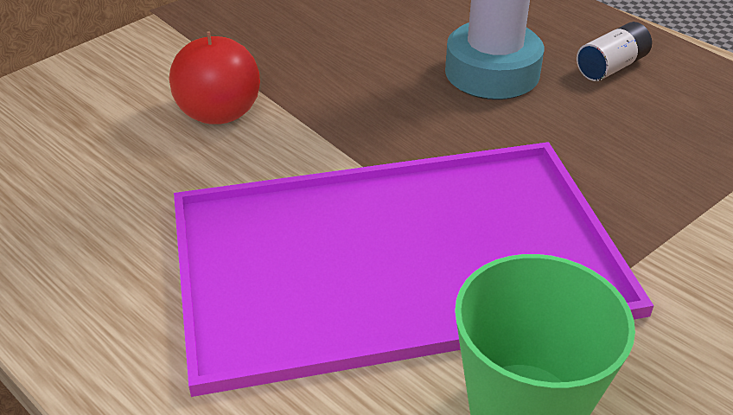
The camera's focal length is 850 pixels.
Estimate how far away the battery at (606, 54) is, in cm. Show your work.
True span: about 6.8 cm
Opposite edges: (579, 69), (649, 33)
Span in the image = sqrt((649 - 579)^2 + (69 - 33)^2) = 79 px
Distance = focal length * true span / span in the image = 850 * 6.8 / 79 = 73.2 cm
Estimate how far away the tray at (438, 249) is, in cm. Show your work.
True span: about 28.1 cm
Opposite edges: (181, 295), (599, 222)
Span in the image = sqrt((599 - 181)^2 + (295 - 222)^2) = 424 px
Distance = focal length * true span / span in the image = 850 * 28.1 / 424 = 56.3 cm
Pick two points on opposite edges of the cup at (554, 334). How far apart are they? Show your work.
True span: about 8.6 cm
Opposite edges: (458, 334), (634, 334)
Span in the image = 634 - 458 = 176 px
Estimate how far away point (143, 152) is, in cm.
65.2
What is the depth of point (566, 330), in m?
0.469
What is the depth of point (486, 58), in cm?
69.0
